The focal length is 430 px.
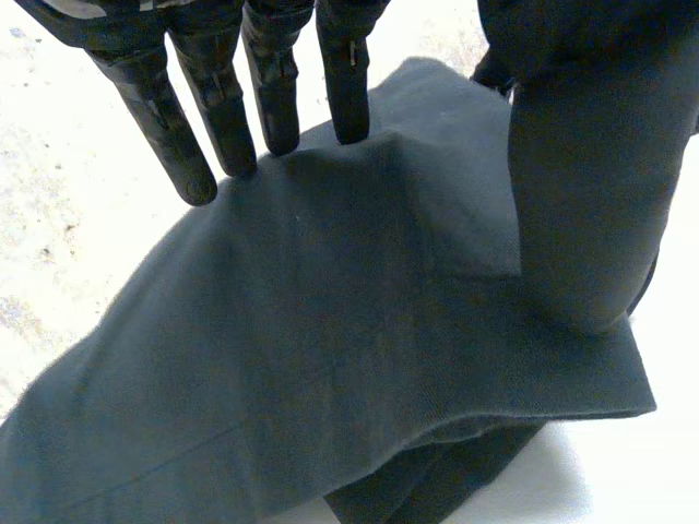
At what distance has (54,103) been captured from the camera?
54.4 cm

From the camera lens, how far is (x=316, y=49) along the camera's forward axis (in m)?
0.82

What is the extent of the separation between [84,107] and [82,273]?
0.22 metres

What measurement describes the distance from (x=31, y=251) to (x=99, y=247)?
7.5 centimetres

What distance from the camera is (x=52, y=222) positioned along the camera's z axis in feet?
1.76

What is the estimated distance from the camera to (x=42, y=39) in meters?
0.54

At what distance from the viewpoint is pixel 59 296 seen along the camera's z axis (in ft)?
1.76

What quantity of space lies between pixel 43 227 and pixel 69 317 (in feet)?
0.38

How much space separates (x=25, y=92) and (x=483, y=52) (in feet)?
3.63

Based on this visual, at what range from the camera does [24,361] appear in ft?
1.67

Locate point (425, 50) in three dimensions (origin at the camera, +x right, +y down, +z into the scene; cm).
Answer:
(18.3, -52.7, 104.4)

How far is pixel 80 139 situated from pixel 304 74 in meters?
0.41

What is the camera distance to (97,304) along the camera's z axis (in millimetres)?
563

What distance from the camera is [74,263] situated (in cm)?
54.8

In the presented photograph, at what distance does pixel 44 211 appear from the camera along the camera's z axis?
0.53 metres

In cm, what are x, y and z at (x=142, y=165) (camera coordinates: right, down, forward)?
(-29.7, -14.4, 61.0)

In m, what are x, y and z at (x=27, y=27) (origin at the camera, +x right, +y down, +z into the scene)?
(-0.402, -0.297, 0.531)

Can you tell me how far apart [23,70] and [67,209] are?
6.87 inches
